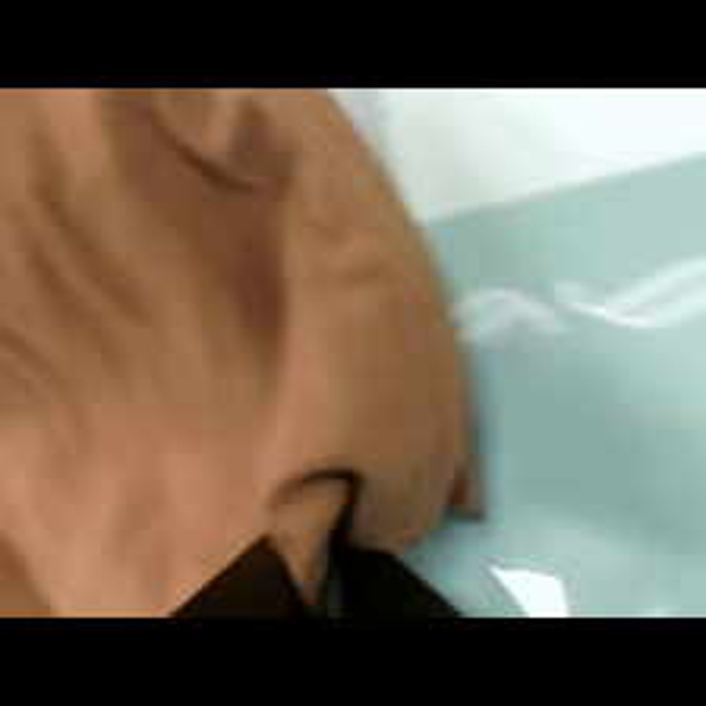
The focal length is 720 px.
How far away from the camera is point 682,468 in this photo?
11.7 cm

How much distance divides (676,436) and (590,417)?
0.014 meters

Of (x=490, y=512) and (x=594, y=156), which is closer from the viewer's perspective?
(x=594, y=156)

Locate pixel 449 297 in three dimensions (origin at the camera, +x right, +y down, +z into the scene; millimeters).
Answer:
(27, -18, 135)

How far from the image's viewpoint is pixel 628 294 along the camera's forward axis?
11.2 cm

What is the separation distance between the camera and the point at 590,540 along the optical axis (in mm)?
134

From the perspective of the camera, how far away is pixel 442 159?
4.92 inches

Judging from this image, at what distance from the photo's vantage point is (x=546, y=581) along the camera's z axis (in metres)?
0.145

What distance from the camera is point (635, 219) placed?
0.107 m

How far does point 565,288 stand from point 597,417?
23 mm

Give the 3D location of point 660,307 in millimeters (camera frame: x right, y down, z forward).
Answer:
(54, -13, 110)

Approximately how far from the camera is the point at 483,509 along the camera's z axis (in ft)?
0.488

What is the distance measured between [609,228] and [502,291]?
0.022 meters

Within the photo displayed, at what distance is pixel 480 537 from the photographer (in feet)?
0.499

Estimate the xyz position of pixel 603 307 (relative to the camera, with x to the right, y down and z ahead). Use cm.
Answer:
(4.8, -1.4, 11.6)

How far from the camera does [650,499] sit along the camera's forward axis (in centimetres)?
12.3

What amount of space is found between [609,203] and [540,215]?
11mm

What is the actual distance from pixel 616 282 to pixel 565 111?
2.7cm

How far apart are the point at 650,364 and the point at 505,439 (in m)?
0.032
